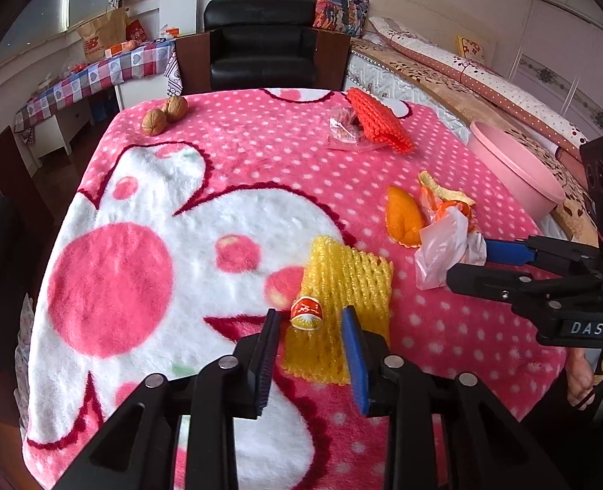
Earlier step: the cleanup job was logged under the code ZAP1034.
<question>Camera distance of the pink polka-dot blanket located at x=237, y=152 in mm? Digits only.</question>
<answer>226</answer>
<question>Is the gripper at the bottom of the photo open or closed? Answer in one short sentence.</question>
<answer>The gripper at the bottom is open.</answer>
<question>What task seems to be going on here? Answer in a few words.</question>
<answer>Tidying up items on a table.</answer>
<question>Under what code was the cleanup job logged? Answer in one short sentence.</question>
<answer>The cleanup job was logged under the code ZAP1034.</answer>
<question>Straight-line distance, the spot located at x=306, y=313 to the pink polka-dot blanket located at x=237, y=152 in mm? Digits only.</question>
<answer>175</answer>
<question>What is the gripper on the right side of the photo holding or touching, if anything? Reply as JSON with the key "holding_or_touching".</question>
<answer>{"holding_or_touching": "crumpled clear plastic wrapper"}</answer>
